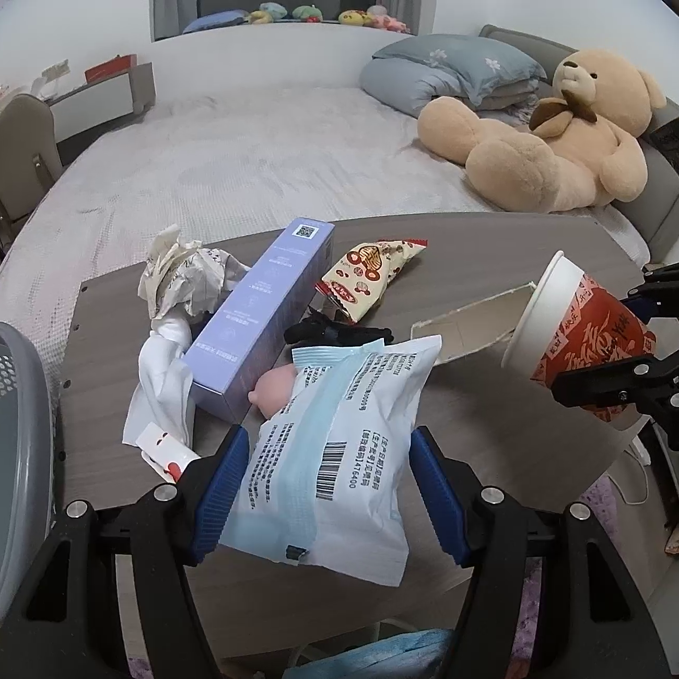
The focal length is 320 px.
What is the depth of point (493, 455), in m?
0.18
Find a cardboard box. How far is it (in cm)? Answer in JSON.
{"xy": [469, 328], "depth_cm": 17.0}
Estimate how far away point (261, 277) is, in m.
0.19
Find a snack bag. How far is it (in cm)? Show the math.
Pixel: (356, 281)
Opposite edges: (354, 248), (388, 282)
Apparent span = √((388 - 354)² + (282 - 248)²) = 48 px
Physical span ≈ 3.5 cm
Depth = focal length × physical span / apparent span = 320 × 3.5 / 48 = 23.3 cm
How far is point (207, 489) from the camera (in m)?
0.08
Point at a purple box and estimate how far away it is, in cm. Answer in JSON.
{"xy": [240, 342], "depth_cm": 16.2}
